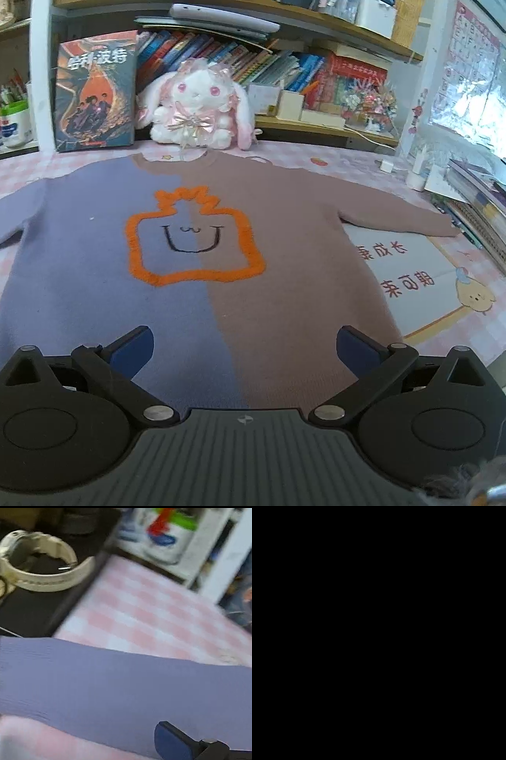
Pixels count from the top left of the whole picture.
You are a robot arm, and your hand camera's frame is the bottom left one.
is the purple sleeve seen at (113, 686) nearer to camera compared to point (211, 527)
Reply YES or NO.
YES.
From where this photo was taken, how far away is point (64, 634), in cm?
25.5 cm.
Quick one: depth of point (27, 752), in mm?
153 mm.
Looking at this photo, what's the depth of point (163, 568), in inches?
21.1 in.
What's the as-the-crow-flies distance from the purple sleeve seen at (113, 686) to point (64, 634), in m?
0.070 m.
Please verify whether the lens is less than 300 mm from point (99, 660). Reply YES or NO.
YES.
